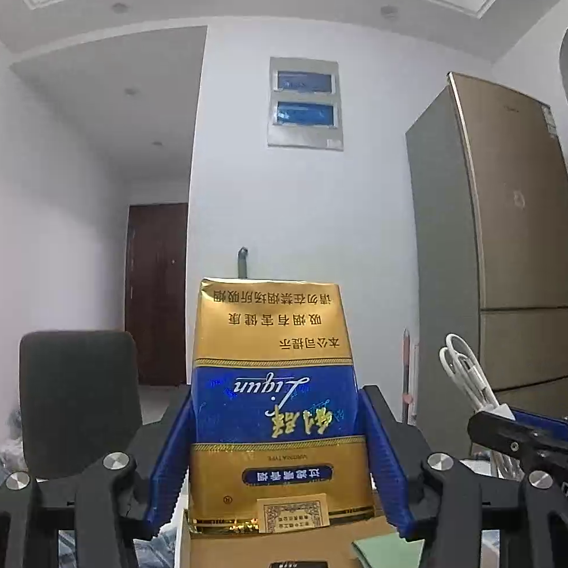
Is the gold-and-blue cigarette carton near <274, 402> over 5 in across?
no
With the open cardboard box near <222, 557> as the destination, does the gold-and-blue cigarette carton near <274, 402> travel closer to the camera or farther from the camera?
farther
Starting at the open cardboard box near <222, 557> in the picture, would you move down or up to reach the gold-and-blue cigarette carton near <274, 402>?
up
